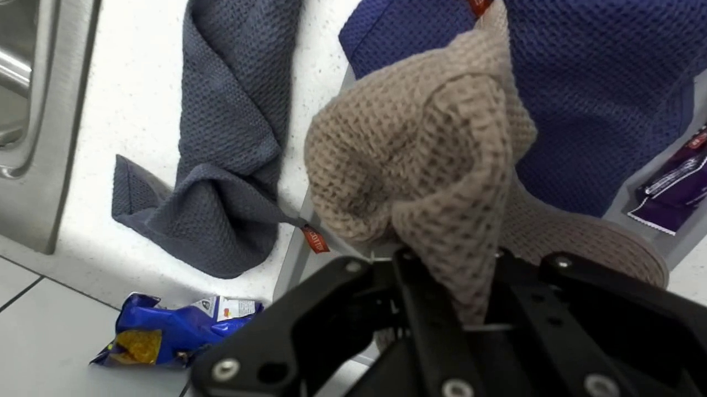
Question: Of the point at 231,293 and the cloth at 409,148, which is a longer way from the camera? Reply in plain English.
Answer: The farther one is the point at 231,293.

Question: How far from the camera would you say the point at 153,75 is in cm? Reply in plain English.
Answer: Somewhere near 33.2 centimeters.

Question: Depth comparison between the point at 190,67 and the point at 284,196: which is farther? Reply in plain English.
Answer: That's the point at 284,196.

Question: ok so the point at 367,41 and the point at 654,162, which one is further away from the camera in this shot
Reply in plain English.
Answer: The point at 654,162 is further.

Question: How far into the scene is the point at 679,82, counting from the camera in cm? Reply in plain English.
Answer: Looks like 23.7 centimeters.

